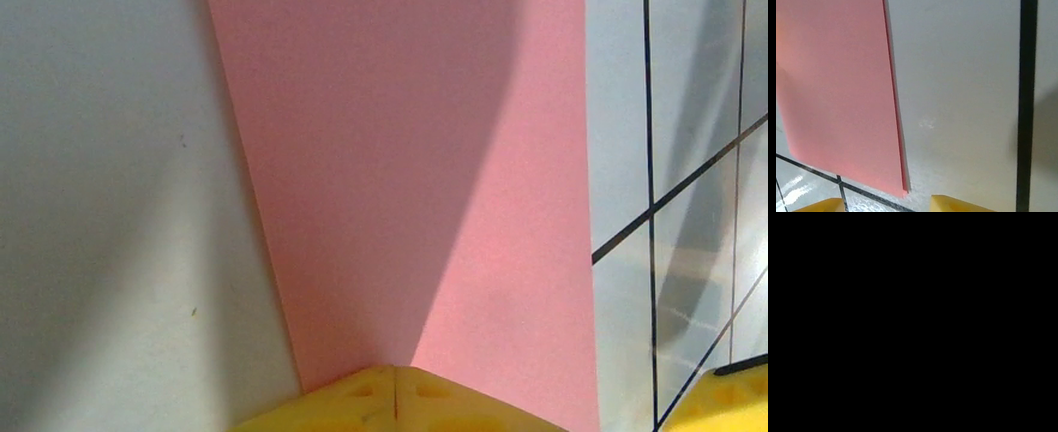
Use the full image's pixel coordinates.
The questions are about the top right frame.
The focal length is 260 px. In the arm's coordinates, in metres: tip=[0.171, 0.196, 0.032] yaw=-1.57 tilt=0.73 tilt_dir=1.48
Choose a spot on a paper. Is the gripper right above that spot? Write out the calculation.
Paper: at (828, 68)
Spot straight below the gripper: (922, 179)
Gap right in the picture: about -0.053 m
Gap up in the picture: about 0.042 m
Picture right, in the arm's axes = (cos(yaw), sin(yaw)) = (cos(-1.57), sin(-1.57)) = (0.001, -1.000)
Picture up, in the arm's axes = (-sin(yaw), cos(yaw)) = (1.000, 0.001)
Move = gap right * picture right + gap up * picture up = -0.053 * (0.001, -1.000) + 0.042 * (1.000, 0.001) = (0.042, 0.053) m
Goal = tip + move = (0.171, 0.196) + (0.042, 0.053) = (0.213, 0.249) m
Length of the move = sqrt(0.042^2 + 0.053^2) = 0.068 m
Lined up (within 0.02 m)? 0.068 >= 0.02, so no
